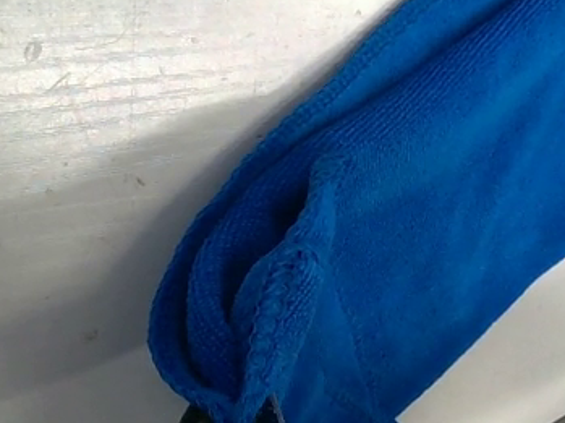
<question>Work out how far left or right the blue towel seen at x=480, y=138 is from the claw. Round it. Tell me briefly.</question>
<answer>7 centimetres right.</answer>
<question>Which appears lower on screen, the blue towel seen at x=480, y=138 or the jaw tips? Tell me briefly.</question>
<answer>The jaw tips are lower in the picture.</answer>
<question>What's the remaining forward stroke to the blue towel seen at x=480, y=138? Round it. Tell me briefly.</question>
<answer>I'd say 8 centimetres.</answer>
